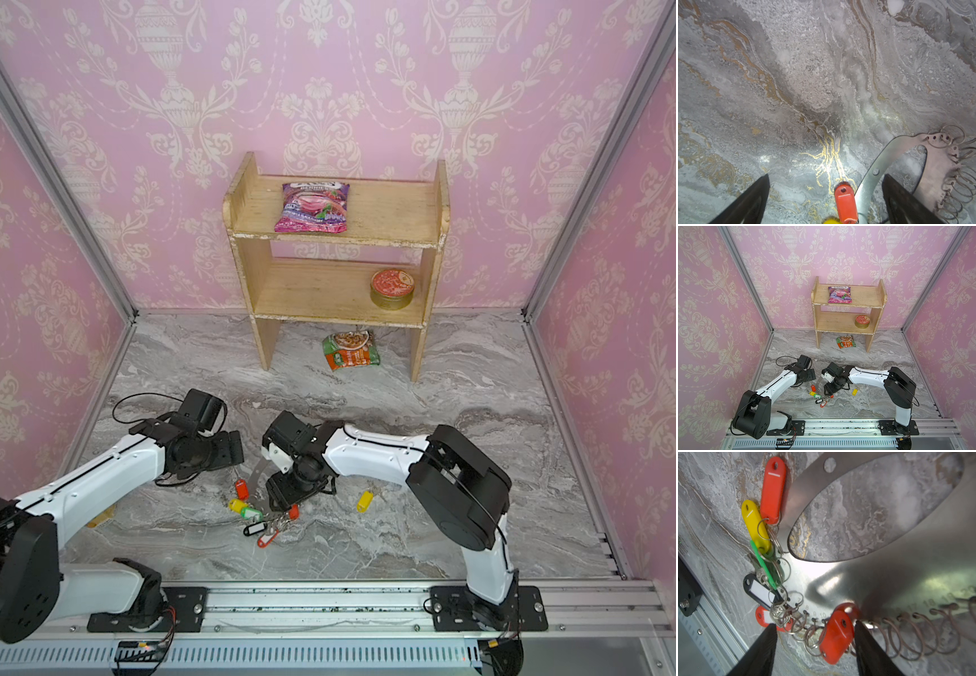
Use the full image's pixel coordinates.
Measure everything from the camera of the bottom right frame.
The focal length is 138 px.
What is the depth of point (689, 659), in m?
0.28
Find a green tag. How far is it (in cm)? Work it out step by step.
Position in the image: (763, 563)
Opposite edges: (750, 540), (775, 589)
Size in pixels = √((775 − 750)² + (589 − 540)²) = 55 px
Real size ≈ 4.9 cm
Distance = focal length × real size / size in pixels = 138 × 4.9 / 55 = 12.3 cm
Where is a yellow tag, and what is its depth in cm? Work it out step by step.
Position in the image: (754, 526)
Opposite edges: (746, 500), (766, 552)
Size in pixels = √((766 − 746)² + (552 − 500)²) = 56 px
Real size ≈ 4.9 cm
Distance = focal length × real size / size in pixels = 138 × 4.9 / 56 = 12.1 cm
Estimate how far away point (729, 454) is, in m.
0.13
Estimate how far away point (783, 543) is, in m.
0.12
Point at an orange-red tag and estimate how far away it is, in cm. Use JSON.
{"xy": [773, 489], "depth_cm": 11.1}
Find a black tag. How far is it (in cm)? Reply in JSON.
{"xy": [759, 589], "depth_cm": 14.3}
